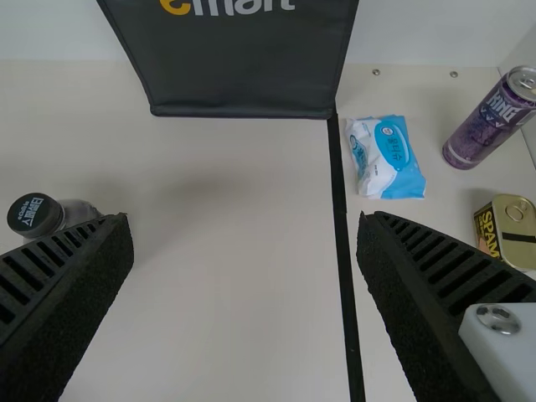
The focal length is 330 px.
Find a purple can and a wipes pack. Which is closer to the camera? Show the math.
Purple can: at (508, 106), depth ≈ 38.4 cm
Wipes pack: at (389, 175), depth ≈ 43.9 cm
Depths: 38.4 < 43.9
Answer: purple can
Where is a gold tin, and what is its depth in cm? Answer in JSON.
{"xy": [505, 224], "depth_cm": 41.8}
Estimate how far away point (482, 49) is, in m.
0.564
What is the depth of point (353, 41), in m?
0.554
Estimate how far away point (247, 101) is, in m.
0.513
